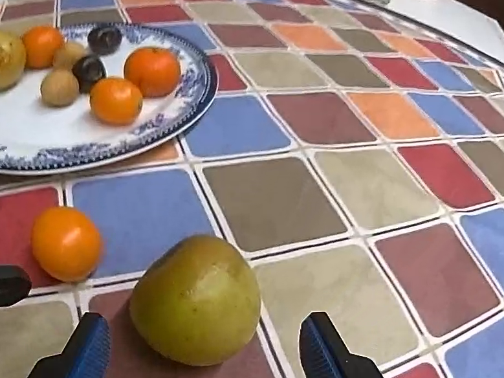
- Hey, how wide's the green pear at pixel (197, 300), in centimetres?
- Approximately 4.6 cm.
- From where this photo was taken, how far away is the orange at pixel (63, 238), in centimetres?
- Approximately 16.2 cm.
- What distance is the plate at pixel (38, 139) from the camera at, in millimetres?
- Approximately 239 mm.
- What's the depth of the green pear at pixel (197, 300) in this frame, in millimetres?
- Approximately 131 mm.
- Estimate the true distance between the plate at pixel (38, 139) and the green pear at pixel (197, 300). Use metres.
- Approximately 0.169 m.
